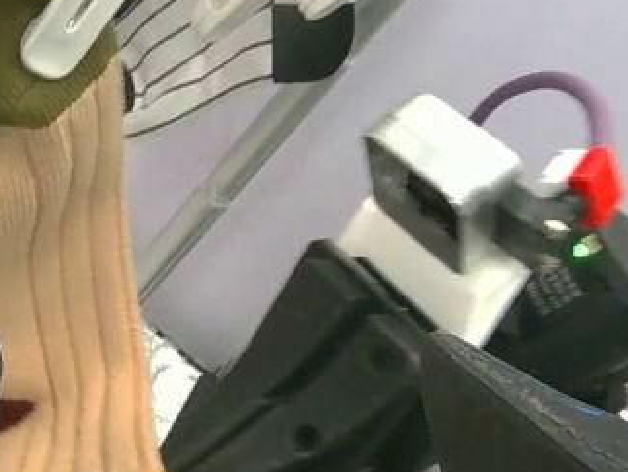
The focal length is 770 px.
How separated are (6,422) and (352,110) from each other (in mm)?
456

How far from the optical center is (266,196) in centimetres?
68.9

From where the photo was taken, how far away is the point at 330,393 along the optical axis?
23.1 cm

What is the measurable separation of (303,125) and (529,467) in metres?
0.563

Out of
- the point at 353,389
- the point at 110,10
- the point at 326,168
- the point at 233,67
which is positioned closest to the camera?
the point at 110,10

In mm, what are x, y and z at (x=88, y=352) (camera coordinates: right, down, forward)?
(-73, 38, 241)

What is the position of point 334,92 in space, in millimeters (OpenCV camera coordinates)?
(15, -116, 633)

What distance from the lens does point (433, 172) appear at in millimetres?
224

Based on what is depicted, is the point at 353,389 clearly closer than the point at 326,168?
Yes

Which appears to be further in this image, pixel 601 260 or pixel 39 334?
pixel 601 260

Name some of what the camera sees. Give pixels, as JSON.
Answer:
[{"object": "tan sock", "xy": [8, 352]}]

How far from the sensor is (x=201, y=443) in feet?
0.758

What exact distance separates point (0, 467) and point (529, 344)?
0.621 feet

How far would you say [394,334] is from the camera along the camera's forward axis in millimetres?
229

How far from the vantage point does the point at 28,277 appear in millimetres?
222

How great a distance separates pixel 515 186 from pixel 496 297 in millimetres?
36

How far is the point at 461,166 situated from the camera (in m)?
0.221

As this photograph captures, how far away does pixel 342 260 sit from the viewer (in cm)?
25.1
